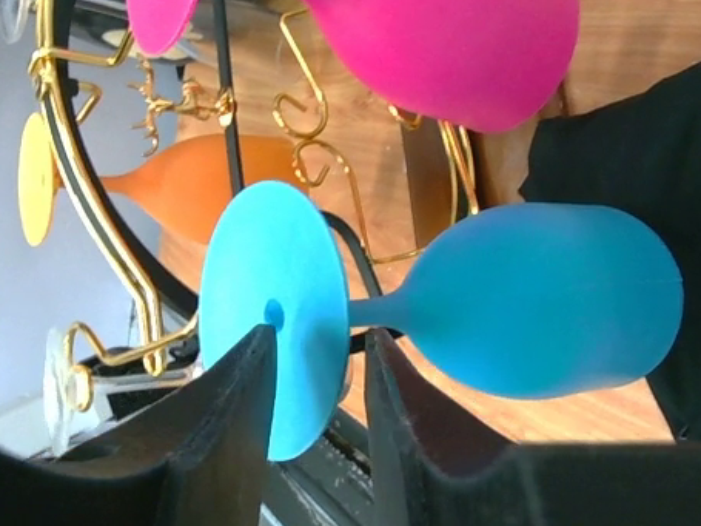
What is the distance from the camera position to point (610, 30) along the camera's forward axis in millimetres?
362

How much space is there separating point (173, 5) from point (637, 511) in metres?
0.20

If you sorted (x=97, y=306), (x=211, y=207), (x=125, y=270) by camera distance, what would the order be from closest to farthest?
(x=125, y=270)
(x=211, y=207)
(x=97, y=306)

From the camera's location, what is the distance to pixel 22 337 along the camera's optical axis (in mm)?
875

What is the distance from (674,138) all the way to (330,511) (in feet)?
1.42

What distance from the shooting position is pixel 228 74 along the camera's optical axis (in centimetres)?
31.1

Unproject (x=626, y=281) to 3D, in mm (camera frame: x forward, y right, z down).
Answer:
(229, 105, 7)

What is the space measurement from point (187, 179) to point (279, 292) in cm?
26.7

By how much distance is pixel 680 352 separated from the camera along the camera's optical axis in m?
0.29

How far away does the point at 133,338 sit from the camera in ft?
3.17

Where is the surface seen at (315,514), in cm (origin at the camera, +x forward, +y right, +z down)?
(56.8, -3.4, 23.9)

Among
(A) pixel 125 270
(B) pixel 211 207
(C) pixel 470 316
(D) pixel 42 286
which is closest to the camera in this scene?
(C) pixel 470 316

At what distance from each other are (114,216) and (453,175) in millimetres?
233

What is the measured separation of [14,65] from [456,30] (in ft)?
2.40

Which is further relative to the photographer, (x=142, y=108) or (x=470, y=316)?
(x=142, y=108)

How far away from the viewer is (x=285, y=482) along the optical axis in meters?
0.61

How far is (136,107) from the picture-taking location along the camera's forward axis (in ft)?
2.88

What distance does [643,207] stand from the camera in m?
0.29

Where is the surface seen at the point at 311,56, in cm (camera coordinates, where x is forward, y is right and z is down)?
(60.2, -3.9, -20.8)

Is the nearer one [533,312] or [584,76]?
[533,312]

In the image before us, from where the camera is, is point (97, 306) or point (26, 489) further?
point (97, 306)

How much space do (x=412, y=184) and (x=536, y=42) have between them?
8.86 inches

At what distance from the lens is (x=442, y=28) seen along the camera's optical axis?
0.791 feet
